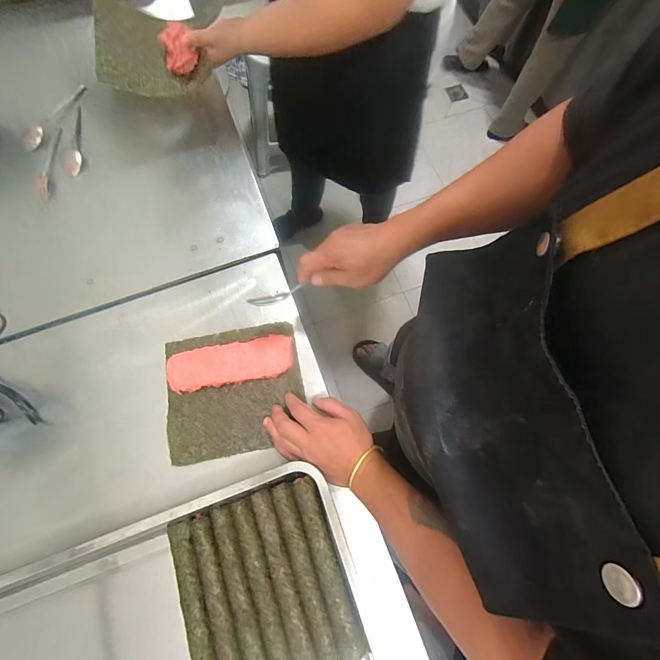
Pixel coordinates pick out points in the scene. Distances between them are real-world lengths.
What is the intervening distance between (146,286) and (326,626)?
543mm

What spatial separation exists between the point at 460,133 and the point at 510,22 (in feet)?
1.39

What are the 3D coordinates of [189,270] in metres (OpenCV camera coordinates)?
(-0.236, -0.100, 0.568)

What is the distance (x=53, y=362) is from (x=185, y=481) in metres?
0.30

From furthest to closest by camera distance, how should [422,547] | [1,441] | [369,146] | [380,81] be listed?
[369,146]
[380,81]
[1,441]
[422,547]

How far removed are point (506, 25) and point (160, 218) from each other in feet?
5.76

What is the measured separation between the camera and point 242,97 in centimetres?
177.6

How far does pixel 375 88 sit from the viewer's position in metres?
0.78

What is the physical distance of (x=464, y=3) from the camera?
160.6 centimetres

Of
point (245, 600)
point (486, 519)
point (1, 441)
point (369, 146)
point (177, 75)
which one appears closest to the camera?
point (486, 519)

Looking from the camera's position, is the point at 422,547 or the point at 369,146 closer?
the point at 422,547

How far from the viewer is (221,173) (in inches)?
24.20

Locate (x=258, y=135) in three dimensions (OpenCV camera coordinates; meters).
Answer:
(-0.305, -0.833, 1.454)

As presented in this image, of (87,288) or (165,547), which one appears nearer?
(165,547)

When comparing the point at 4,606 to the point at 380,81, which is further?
the point at 380,81

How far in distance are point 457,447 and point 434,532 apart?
141mm

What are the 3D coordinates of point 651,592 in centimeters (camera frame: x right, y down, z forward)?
(12.7, 10.3, 13.4)

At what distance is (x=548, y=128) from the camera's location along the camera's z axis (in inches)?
13.36

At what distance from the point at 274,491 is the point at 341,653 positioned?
0.631 feet

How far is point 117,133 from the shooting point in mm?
644

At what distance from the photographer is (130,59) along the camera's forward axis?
0.55 metres

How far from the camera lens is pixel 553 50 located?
125.2 cm

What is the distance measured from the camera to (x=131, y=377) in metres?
0.54
